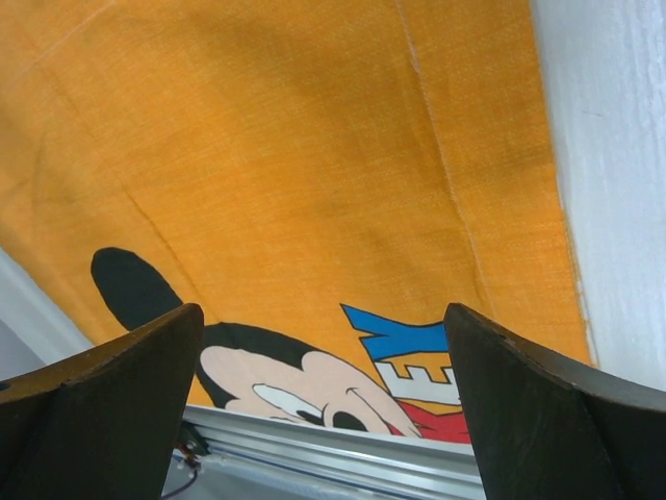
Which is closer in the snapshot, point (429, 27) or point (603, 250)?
point (429, 27)

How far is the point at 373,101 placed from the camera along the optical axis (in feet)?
0.62

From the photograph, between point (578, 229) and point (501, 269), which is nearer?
point (578, 229)

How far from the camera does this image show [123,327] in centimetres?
46.4

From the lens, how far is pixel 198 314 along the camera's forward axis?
14.4 cm

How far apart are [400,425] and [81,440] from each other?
1.014ft

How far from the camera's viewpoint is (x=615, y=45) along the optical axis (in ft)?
0.47

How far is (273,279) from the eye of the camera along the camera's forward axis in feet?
0.98

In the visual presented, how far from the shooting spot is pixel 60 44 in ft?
0.82

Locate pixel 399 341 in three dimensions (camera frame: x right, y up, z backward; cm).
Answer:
(4.5, -6.0, -27.9)

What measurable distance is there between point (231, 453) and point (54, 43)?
52.2 centimetres

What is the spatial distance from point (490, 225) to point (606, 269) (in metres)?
0.06

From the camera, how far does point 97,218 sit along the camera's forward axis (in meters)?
0.35

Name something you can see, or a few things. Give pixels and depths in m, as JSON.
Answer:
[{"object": "cloth", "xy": [313, 156], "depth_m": 0.221}]

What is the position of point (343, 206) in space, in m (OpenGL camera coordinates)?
(0.006, 0.027, -0.233)

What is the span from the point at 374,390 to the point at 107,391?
0.27 metres

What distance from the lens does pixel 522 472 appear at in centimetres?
9.1

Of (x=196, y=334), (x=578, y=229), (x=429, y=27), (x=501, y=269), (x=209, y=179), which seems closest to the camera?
(x=196, y=334)
